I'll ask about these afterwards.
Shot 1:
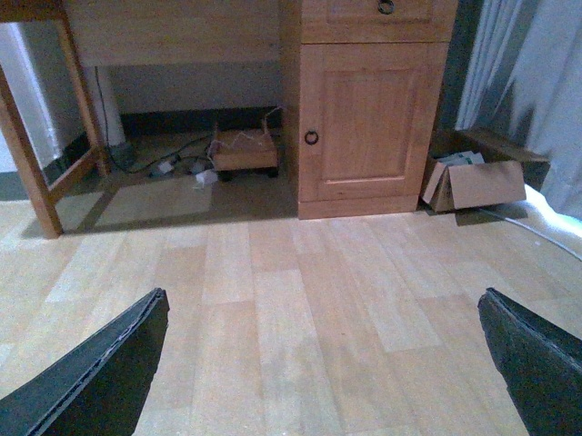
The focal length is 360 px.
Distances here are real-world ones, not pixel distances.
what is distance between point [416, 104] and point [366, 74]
Approx. 17.2 cm
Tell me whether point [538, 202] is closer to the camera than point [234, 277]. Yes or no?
No
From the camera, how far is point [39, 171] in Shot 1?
Approx. 103.5 cm
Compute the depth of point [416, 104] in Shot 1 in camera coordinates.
Approx. 103.1 cm
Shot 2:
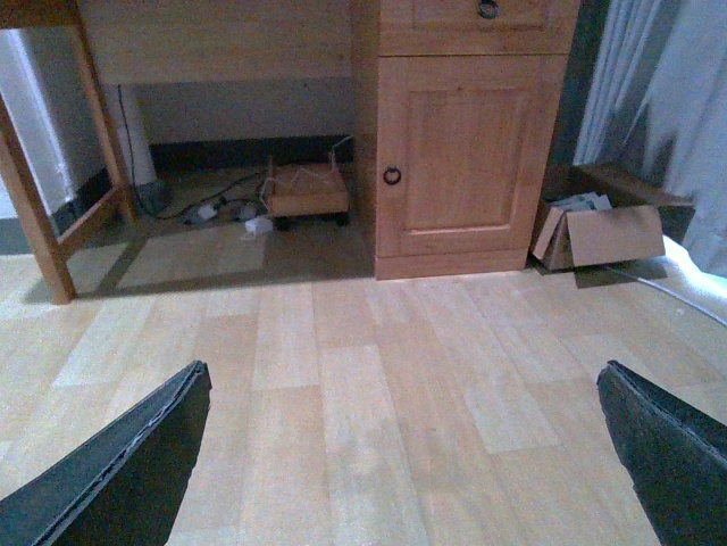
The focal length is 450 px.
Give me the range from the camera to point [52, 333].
Approx. 100.8 cm
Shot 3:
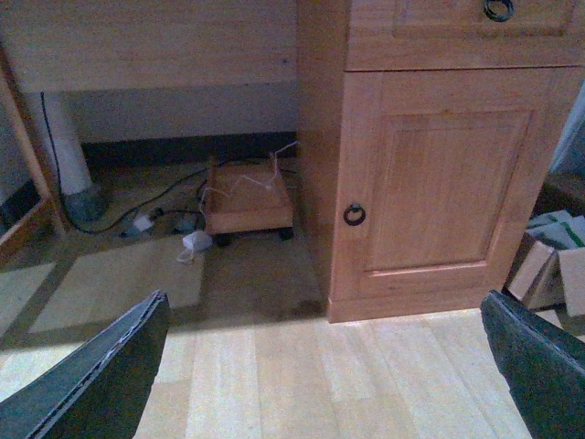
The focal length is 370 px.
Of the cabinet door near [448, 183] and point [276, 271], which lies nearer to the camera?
The cabinet door near [448, 183]
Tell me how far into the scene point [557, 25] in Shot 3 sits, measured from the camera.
Approx. 52.9 cm
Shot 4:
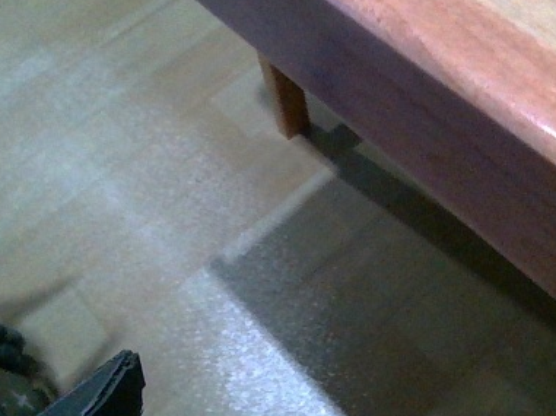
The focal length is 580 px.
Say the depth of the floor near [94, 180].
Approx. 104.0 cm
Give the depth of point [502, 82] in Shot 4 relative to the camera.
Approx. 11.1 cm
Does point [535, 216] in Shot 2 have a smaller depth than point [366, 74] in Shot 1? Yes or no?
No
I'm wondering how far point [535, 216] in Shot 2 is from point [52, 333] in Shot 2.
Approx. 118.6 cm
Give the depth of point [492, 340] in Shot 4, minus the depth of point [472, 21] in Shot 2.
-14.2 cm
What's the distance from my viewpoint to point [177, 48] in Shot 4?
Approx. 117.0 cm
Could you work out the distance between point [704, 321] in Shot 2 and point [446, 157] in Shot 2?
Approx. 68.2 cm
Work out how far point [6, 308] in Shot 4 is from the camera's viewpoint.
Approx. 94.6 cm
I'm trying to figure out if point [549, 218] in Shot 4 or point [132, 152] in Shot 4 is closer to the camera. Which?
Point [549, 218] in Shot 4
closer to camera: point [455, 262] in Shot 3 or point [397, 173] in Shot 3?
Point [397, 173] in Shot 3
